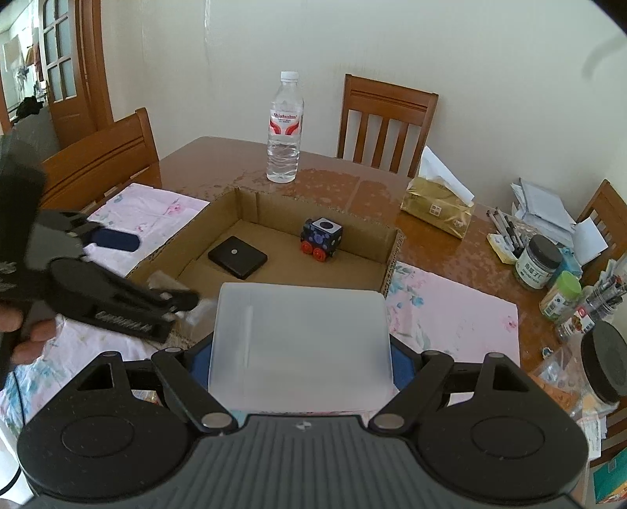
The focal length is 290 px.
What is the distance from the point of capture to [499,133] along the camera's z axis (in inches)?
36.19

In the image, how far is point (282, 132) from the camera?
1.570ft

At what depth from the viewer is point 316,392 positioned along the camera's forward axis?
4.01 inches

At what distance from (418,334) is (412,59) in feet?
3.598

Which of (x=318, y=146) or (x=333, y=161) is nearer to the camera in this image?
(x=333, y=161)

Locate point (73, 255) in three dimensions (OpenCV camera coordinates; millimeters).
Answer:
(-148, -9, 145)

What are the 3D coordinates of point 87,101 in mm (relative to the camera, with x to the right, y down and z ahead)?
(-1498, -1162, 1356)

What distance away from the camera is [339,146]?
117.9cm

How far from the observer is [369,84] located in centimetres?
97.8

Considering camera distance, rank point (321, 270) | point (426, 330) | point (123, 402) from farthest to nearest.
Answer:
point (321, 270) > point (426, 330) > point (123, 402)

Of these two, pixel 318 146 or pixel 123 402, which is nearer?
pixel 123 402

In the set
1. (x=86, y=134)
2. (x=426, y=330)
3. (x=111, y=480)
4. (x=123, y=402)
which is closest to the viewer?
(x=111, y=480)

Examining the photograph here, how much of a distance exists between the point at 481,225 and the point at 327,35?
3.283ft

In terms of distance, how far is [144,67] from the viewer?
4.104 ft

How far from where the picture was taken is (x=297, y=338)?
106 millimetres

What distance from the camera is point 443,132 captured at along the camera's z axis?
1030 millimetres

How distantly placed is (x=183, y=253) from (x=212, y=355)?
0.277 m

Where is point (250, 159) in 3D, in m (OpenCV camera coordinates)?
(-0.121, -0.250, 0.628)

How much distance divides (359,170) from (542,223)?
2.511 feet

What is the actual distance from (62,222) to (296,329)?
0.209 m

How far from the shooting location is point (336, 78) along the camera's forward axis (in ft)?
3.419

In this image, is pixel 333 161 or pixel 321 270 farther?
pixel 333 161

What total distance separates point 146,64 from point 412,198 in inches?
68.50
